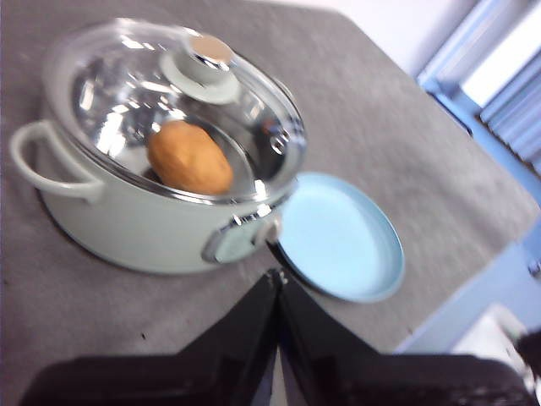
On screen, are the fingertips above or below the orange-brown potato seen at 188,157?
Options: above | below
below
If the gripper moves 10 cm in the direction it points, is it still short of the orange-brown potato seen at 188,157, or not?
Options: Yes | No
Yes
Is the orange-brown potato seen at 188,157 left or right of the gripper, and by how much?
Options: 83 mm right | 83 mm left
83 mm left
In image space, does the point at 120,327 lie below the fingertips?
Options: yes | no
yes
